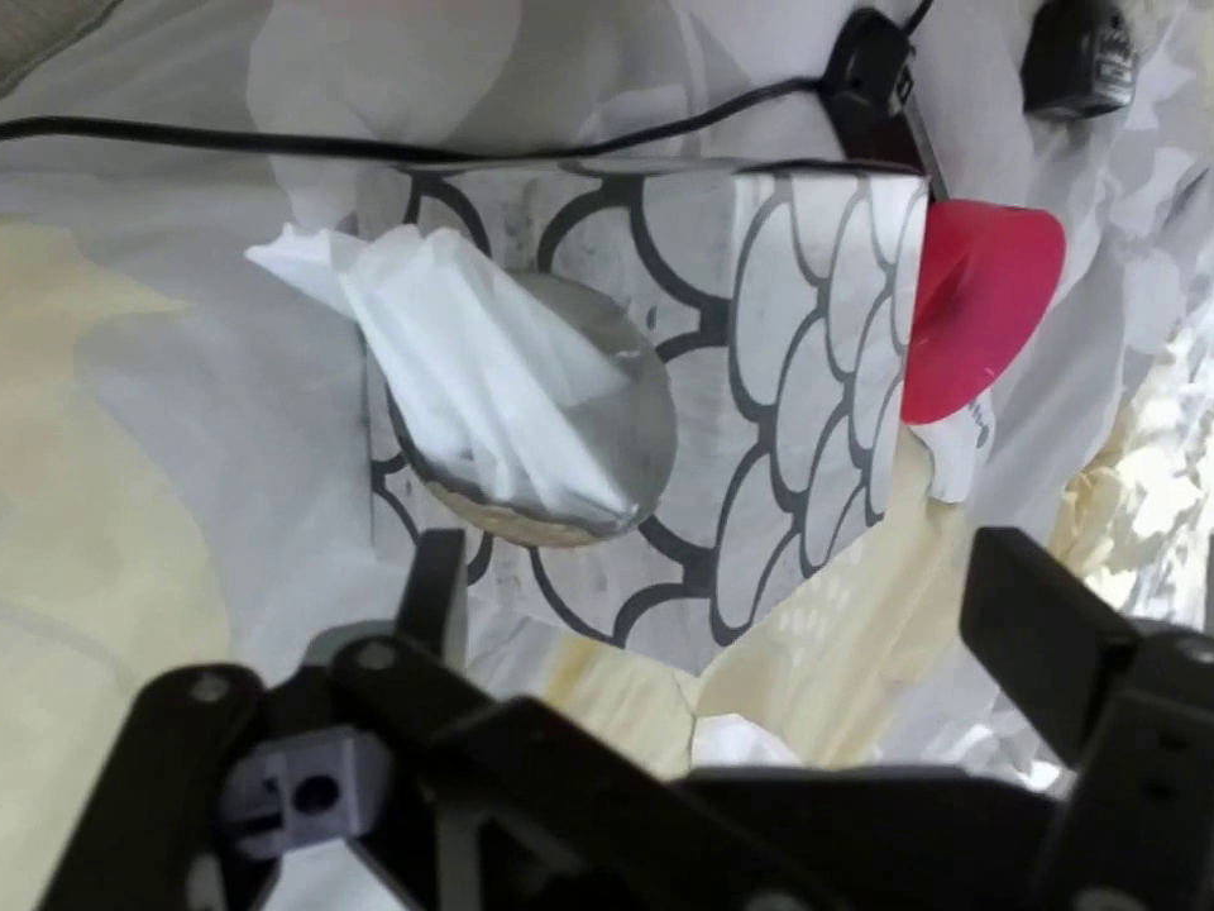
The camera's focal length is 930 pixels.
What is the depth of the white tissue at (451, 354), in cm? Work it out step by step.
Real size ≈ 9.4 cm
Opposite edges: (305, 234), (638, 508)
Size in the image = sqrt((638 - 305)^2 + (508 - 234)^2) = 431 px
Depth = focal length * real size / size in the image = 930 * 9.4 / 431 = 20.3 cm
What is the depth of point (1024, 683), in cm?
14.0
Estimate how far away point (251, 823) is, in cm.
10.9
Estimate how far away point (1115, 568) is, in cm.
100.0
